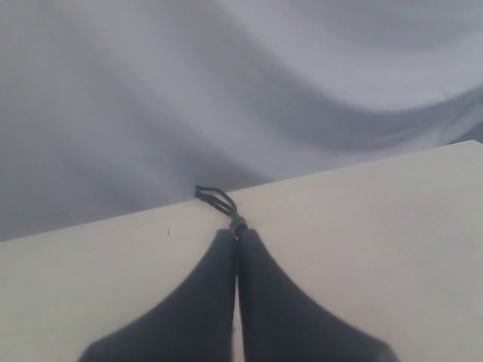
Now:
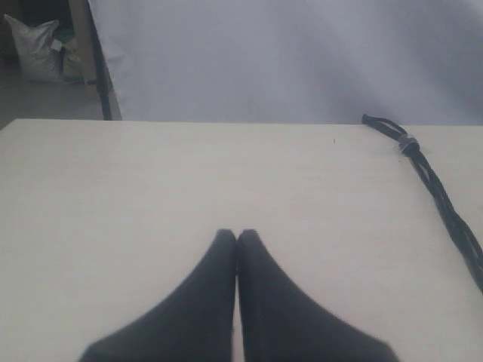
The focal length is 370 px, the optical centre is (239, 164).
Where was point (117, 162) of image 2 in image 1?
out of view
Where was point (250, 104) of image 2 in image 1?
[79, 179]
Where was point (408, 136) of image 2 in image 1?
[236, 211]
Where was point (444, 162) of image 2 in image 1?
[268, 233]
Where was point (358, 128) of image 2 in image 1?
[192, 204]
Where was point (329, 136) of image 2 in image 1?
[163, 224]
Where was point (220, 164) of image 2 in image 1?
[38, 307]
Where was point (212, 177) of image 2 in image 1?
[28, 335]
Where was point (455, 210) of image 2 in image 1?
hidden
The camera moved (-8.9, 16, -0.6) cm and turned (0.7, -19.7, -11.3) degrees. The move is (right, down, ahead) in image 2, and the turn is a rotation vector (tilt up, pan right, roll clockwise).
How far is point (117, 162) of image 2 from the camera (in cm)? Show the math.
In image 1: out of view, so can't triangulate
Depth by eye ≈ 56.6 cm
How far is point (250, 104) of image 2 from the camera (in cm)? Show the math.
In image 1: (79, 179)
Lens distortion: small
Corrected for the turn = (79, 179) rotated by (-0.7, 19.7, 11.3) degrees = (214, 165)
Shift in y = 165 − 104 = 61 px
Pixels from centre = 165 − 164 = 1 px
Depth = (focal length × move down − pixels from centre × move ahead) / shift = (370 × 16 − 1 × (-0.6)) / 61 = (5920 − (-0.6)) / 61 = 5920.6 / 61 = 97.1 cm
